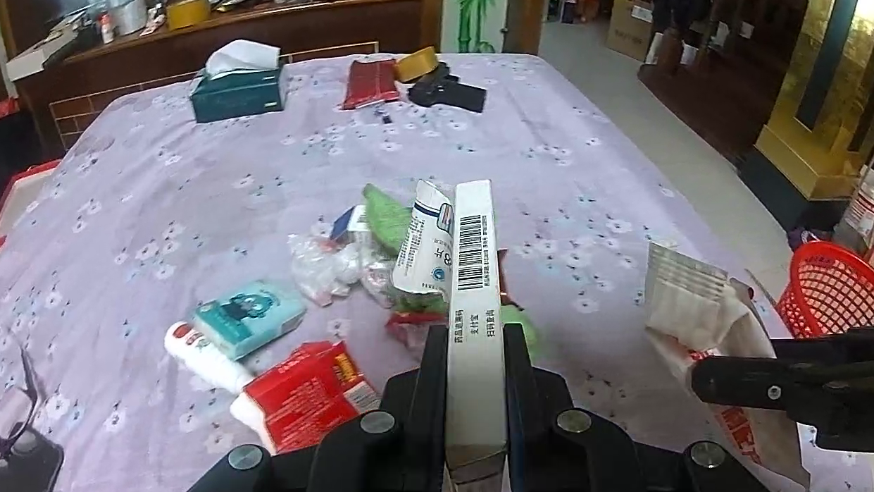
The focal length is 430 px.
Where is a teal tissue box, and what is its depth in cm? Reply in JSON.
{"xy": [239, 94], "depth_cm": 54.3}
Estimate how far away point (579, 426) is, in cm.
7.7
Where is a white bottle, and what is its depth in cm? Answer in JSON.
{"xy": [201, 363], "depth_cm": 25.0}
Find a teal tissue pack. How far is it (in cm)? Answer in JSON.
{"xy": [246, 317], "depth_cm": 27.4}
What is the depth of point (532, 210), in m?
0.44
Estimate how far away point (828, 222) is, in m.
1.68
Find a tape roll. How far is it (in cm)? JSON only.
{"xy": [417, 64], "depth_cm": 65.1}
